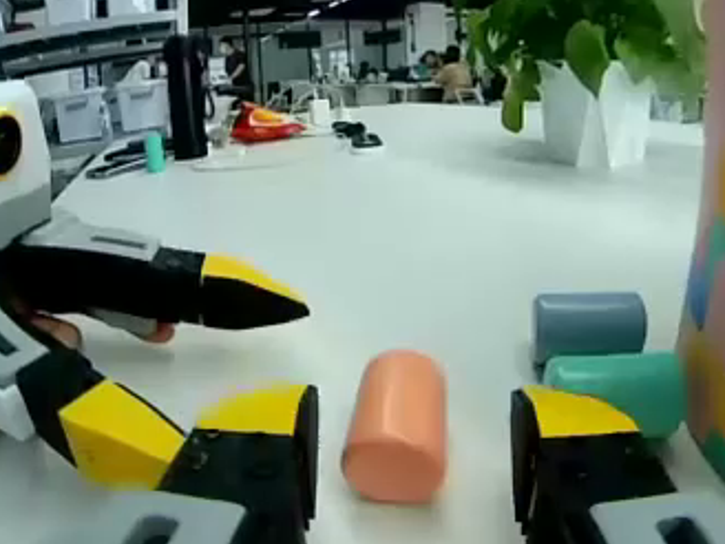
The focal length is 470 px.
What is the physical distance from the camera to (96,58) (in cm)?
279.6

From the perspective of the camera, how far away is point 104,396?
107 mm

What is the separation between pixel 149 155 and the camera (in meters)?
0.671

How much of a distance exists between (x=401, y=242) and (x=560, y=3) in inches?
12.54

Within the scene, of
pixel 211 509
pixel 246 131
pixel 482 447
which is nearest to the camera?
pixel 211 509

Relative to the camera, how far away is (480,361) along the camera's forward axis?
19.0 centimetres

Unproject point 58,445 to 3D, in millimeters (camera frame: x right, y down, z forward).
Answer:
(-86, 54, 105)

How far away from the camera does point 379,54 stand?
563.2 centimetres

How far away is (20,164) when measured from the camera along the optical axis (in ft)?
0.457

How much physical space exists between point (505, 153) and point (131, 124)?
209.8 centimetres

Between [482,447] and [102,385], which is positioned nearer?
[102,385]

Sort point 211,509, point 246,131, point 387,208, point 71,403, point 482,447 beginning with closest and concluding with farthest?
point 211,509 → point 71,403 → point 482,447 → point 387,208 → point 246,131

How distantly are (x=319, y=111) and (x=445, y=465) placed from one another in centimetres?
114.1

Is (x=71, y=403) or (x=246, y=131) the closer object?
(x=71, y=403)

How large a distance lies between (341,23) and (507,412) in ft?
20.507

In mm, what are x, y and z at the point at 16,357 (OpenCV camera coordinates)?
(-100, 30, 106)

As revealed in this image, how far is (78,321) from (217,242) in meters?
0.141

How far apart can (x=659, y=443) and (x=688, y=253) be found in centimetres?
18.2

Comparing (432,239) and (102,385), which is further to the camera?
(432,239)

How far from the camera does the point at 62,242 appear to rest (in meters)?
0.170

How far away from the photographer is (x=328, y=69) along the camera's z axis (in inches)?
225.56

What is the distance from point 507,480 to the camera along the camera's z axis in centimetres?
12.9

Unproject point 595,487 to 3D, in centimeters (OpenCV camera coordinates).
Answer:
(3.9, 4.0, 6.8)
